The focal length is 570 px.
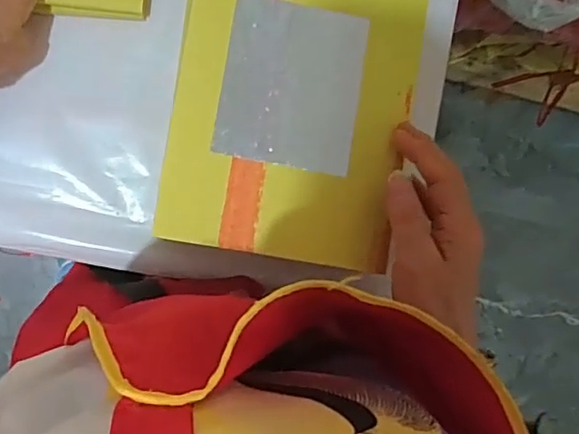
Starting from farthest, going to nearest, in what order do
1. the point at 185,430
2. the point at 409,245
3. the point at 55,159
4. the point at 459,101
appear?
the point at 459,101 → the point at 55,159 → the point at 409,245 → the point at 185,430

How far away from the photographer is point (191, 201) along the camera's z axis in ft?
1.170

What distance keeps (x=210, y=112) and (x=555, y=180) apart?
1.366 m

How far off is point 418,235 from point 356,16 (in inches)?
5.86

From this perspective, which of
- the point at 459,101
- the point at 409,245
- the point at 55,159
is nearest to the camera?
the point at 409,245

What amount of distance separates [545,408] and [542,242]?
1.332 ft

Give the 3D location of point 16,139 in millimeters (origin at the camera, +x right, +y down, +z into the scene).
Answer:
(-199, -56, 397)

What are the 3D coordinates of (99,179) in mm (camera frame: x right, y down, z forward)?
(-142, -28, 416)

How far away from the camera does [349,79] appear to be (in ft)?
1.242

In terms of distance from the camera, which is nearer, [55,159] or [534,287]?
[55,159]

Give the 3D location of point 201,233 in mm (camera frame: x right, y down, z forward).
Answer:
(-56, 10, 357)

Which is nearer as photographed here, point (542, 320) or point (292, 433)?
point (292, 433)

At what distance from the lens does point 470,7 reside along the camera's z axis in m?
0.693

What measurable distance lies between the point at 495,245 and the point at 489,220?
7.3cm

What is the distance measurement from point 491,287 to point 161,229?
1.353 meters

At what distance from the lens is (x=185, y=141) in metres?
0.356

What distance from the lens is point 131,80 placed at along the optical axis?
0.417 meters

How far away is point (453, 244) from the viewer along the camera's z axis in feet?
1.141

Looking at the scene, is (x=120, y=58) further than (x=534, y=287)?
No

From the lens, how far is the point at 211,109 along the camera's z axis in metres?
0.359

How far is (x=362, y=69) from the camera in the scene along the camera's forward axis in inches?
14.98

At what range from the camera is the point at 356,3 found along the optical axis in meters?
0.379

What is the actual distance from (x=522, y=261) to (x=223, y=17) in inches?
51.91
